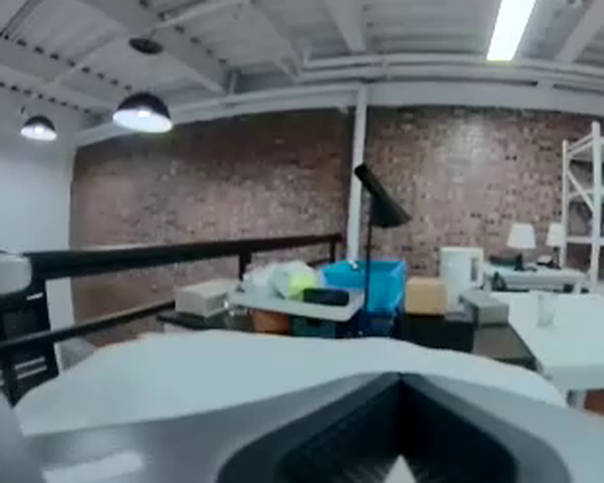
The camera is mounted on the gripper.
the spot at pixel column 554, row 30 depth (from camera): 1.53 m.
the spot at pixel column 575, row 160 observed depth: 1.95 m.
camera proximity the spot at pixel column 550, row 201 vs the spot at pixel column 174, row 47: The spot at pixel column 550, row 201.
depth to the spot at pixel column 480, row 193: 2.44 m.
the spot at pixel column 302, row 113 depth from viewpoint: 3.29 m.
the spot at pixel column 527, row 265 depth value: 1.86 m.
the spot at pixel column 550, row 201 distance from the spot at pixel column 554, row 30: 1.64 m.
